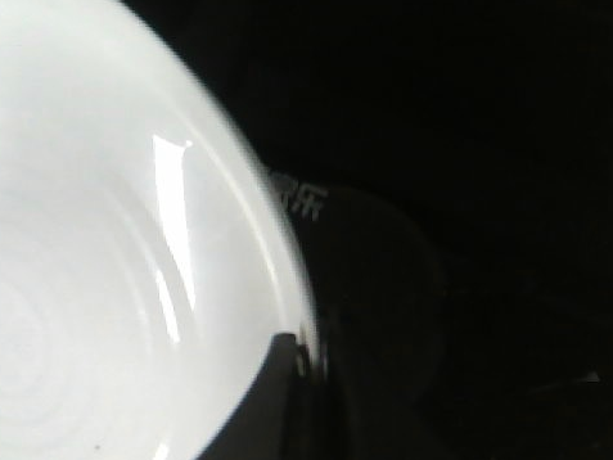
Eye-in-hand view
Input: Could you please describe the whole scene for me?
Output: A shiny, round white dish, only partly in view, fills the left side of the photo. The rest is a very dark surface or background with some faint light-coloured lettering beside the dish's rim. A dark, blurry shape, likely part of the gripper, rises from the bottom edge.
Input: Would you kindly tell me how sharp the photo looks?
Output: Rather blurry and soft
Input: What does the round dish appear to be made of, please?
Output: It looks like glossy ceramic or a similar smooth, shiny material.
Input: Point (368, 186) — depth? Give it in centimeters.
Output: 28.3 centimetres
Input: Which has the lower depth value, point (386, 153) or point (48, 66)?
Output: Point (48, 66)
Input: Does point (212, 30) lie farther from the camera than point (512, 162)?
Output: Yes
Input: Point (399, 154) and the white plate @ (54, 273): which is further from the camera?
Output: Point (399, 154)
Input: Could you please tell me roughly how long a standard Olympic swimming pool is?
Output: 50 metres
